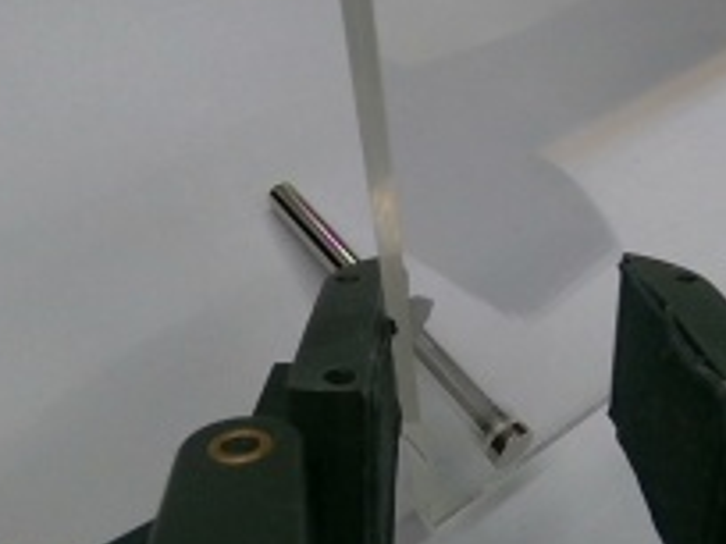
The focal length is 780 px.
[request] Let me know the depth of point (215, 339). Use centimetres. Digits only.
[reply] 14.1
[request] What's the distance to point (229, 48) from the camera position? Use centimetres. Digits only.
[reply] 17.9
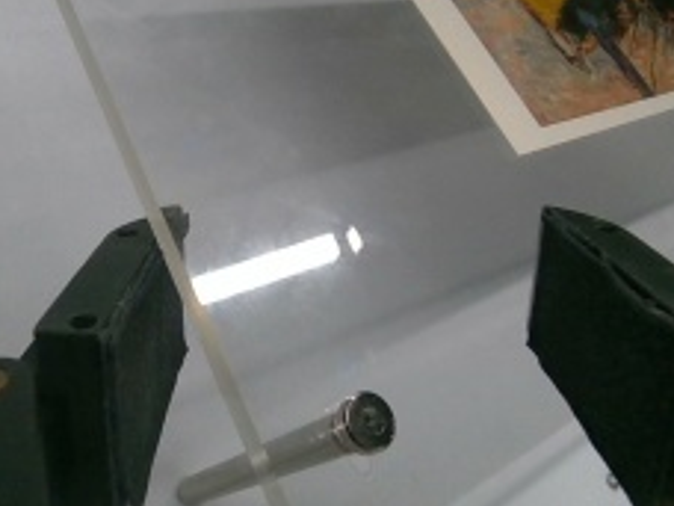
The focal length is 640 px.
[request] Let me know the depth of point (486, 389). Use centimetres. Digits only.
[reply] 18.6
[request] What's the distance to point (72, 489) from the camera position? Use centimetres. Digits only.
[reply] 7.1
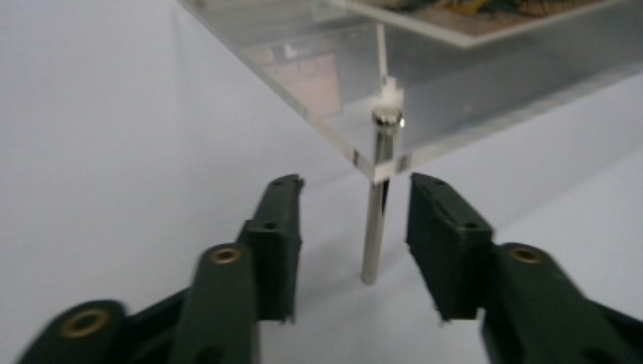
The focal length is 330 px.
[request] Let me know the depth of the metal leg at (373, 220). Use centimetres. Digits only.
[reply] 9.6
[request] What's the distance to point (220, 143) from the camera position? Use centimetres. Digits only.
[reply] 16.5
